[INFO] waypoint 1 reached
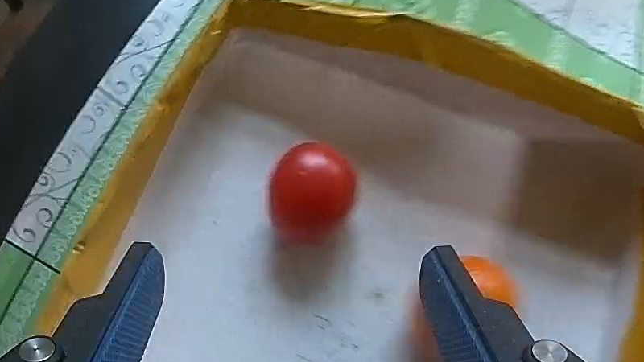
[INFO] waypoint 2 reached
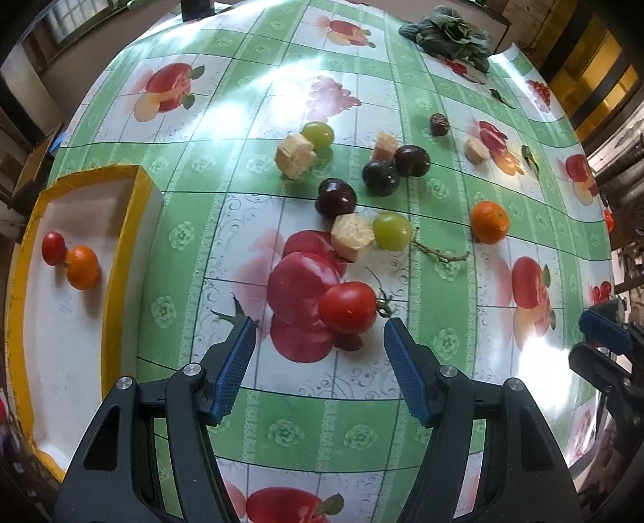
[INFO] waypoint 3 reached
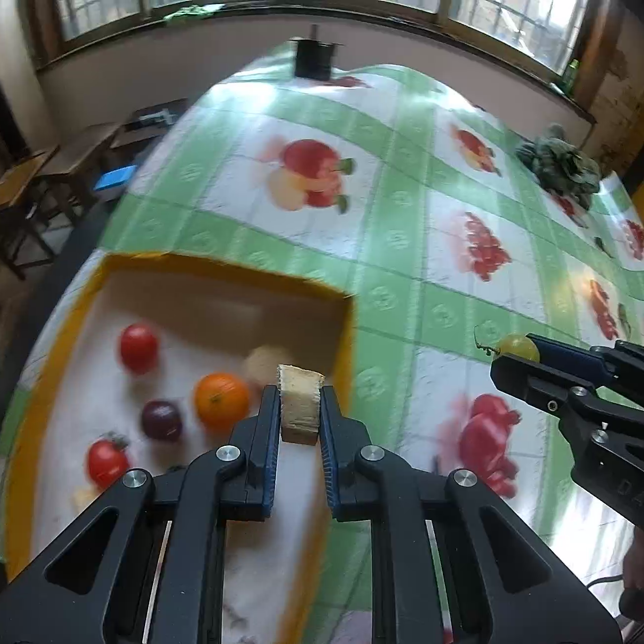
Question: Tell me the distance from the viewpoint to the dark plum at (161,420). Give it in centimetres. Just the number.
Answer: 15.9

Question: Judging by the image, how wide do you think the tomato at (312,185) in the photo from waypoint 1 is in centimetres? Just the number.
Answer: 2.9

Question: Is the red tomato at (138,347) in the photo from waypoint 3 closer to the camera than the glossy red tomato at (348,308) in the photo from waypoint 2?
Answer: No.

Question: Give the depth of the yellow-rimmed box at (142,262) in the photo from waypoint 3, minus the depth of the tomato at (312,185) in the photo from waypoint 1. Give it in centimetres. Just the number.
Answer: 3.8

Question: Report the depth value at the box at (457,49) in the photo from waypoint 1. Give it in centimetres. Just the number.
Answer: 16.0

